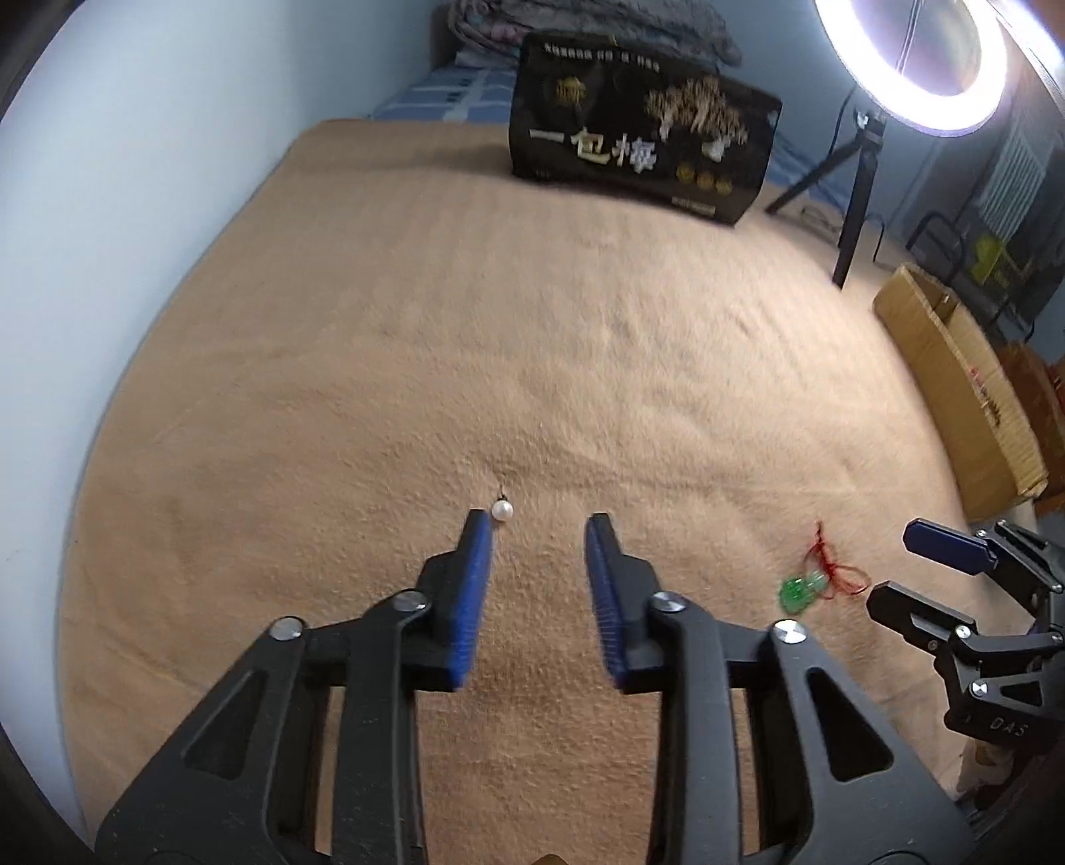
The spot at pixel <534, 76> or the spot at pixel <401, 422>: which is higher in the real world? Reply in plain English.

Of the spot at pixel <534, 76> and the spot at pixel <401, 422>, the spot at pixel <534, 76> is higher.

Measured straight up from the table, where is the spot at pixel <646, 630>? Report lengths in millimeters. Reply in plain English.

The spot at pixel <646, 630> is 81 millimeters above the table.

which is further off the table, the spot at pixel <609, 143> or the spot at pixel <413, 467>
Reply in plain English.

Of the spot at pixel <609, 143> and the spot at pixel <413, 467>, the spot at pixel <609, 143> is higher.

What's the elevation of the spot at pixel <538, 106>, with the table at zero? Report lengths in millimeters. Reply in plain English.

Relative to the table, the height of the spot at pixel <538, 106> is 70 millimeters.

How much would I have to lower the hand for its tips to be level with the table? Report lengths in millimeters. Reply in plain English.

The fingertips are 33 millimeters off the table.

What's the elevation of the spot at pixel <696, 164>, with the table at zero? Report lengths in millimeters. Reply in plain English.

The spot at pixel <696, 164> is 50 millimeters above the table.

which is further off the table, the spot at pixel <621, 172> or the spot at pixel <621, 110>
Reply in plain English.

Of the spot at pixel <621, 172> and the spot at pixel <621, 110>, the spot at pixel <621, 110> is higher.

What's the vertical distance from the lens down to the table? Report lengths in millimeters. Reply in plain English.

The camera is 161 millimeters above the table.

